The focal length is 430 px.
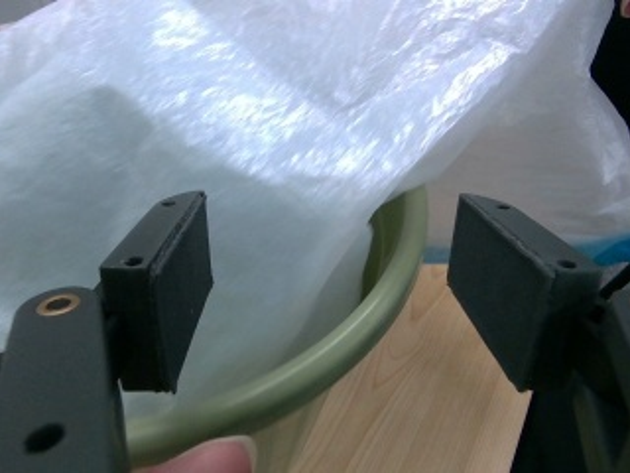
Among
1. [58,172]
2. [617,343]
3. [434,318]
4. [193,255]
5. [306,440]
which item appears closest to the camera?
[617,343]

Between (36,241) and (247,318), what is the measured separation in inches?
3.42

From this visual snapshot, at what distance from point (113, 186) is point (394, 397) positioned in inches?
9.53

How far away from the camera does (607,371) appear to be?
7.1 centimetres

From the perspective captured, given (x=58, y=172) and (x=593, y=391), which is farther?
(x=58, y=172)

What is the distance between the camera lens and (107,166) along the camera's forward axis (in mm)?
165

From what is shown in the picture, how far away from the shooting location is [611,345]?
6.9 cm

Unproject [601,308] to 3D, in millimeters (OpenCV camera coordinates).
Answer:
(52, 13, 78)

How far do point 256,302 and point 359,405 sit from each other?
18.6 cm

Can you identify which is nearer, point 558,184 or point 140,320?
point 140,320

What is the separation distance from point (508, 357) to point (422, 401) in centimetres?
24.5

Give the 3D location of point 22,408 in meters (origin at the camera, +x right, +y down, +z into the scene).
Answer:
(-0.035, 0.021, 0.050)

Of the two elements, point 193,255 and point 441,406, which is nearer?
point 193,255

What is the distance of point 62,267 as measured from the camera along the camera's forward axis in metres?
0.163

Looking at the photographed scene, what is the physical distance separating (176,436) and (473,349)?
29.9cm

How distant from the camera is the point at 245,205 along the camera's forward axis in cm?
15.6

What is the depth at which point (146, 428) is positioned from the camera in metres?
0.094

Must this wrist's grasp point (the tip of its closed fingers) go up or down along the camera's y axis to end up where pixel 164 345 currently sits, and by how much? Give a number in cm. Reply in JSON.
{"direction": "down", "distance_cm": 2.4}

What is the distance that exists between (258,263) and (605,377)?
109 mm

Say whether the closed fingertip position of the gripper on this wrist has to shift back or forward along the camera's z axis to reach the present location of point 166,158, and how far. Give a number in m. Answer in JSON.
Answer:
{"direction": "forward", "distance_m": 0.055}

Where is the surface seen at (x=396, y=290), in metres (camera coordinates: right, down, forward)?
(0.025, 0.017, 0.131)

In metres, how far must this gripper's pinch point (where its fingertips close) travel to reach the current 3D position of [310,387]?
0.044

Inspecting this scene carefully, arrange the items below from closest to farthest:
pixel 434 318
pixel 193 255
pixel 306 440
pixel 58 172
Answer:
pixel 193 255 → pixel 58 172 → pixel 306 440 → pixel 434 318

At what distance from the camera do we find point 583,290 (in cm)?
7.7

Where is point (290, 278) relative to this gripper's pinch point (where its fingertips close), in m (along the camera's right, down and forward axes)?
(-0.012, 0.020, 0.047)

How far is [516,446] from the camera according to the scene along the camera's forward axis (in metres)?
0.322

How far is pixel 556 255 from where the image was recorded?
8.1 centimetres
